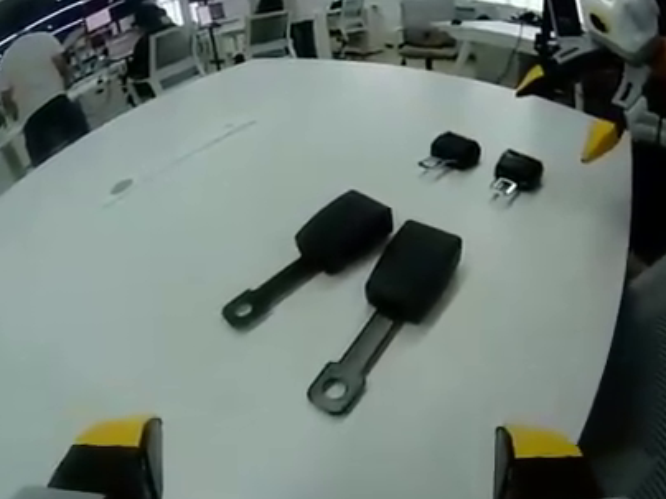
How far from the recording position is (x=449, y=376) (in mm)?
196

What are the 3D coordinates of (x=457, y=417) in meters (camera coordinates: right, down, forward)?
(0.072, 0.096, 0.176)

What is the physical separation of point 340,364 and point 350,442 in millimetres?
50

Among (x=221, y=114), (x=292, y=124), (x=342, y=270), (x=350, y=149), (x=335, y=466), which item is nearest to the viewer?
(x=335, y=466)

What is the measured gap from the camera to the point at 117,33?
3073mm

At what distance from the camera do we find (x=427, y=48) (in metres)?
2.47

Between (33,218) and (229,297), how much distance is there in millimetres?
454

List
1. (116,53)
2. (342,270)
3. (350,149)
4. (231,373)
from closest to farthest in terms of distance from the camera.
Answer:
(231,373) < (342,270) < (350,149) < (116,53)

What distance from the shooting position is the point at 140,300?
265mm

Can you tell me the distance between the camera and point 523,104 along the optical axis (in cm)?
53.2

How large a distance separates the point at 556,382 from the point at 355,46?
13.455 ft

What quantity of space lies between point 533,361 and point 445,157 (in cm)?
25.6

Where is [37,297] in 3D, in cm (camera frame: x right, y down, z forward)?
(-32.0, 4.9, 27.7)

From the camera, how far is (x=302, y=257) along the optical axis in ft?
0.93

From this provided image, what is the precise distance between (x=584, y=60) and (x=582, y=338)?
0.964 feet

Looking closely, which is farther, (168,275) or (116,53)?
(116,53)

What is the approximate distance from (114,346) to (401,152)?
366 millimetres

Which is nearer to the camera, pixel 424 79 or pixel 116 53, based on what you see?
pixel 424 79

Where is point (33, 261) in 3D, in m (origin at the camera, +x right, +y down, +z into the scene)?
(-0.382, 0.011, 0.327)

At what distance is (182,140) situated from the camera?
52.4 centimetres

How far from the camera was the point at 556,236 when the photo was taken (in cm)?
27.8

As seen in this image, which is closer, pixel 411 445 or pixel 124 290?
pixel 411 445

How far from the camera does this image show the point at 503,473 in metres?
0.08
